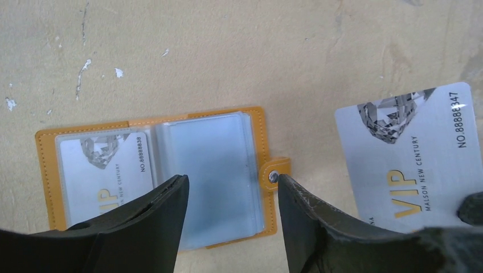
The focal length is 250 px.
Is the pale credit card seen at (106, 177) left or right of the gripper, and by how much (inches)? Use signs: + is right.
-3.4
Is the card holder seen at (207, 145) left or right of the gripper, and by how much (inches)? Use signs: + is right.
-0.8
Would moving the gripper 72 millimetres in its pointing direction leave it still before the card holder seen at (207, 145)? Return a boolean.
false
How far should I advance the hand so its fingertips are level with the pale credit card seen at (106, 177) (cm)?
1.1
